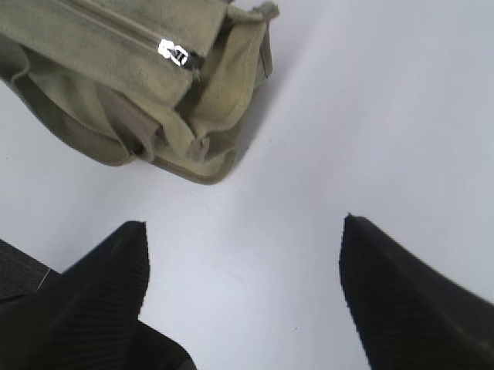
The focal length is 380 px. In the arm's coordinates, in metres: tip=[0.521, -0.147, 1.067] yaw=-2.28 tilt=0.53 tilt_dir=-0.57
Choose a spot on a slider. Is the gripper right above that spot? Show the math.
Slider: at (173, 52)
Going straight down, the gripper lands at: (262, 220)
Offset right in the picture ≈ -0.048 m
Offset up in the picture ≈ 0.109 m
Picture right, in the arm's axes = (cos(yaw), sin(yaw)) = (cos(-2.28), sin(-2.28)) = (-0.651, -0.759)
Picture up, in the arm's axes = (-sin(yaw), cos(yaw)) = (0.759, -0.651)
Move = offset right × picture right + offset up × picture up = -0.048 × (-0.651, -0.759) + 0.109 × (0.759, -0.651) = (0.114, -0.035) m
Target = tip + move = (0.521, -0.147) + (0.114, -0.035) = (0.635, -0.182) m
Distance to move = √(0.114² + (-0.035)²) = 0.119 m
Lined up (within 0.02 m)? 0.119 ≥ 0.02, so no
